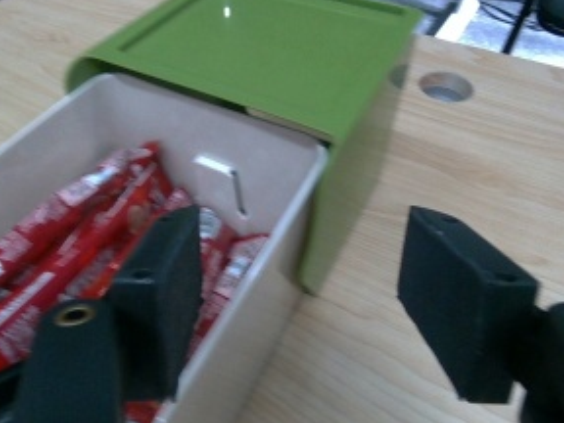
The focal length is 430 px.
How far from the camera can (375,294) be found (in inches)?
10.63

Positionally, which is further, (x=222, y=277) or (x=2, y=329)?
(x=222, y=277)

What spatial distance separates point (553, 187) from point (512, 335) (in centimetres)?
30.8

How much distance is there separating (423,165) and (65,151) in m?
0.261

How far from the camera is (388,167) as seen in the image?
0.344 m

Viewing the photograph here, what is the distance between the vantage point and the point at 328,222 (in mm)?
203

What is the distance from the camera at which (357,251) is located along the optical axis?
0.291 metres

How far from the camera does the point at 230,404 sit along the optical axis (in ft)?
0.625

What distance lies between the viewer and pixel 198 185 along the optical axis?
246 millimetres

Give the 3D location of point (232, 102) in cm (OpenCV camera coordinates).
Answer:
(-2.2, -4.6, 18.2)

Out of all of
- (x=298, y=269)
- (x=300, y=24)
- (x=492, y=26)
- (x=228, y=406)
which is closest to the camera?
(x=228, y=406)

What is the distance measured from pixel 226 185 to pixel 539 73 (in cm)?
36.7

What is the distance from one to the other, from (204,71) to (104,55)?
2.01 inches

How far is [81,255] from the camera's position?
0.611 ft

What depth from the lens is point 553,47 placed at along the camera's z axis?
152.4 centimetres

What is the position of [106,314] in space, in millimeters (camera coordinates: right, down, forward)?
(-29, 17, 67)

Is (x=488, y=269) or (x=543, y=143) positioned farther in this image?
(x=543, y=143)
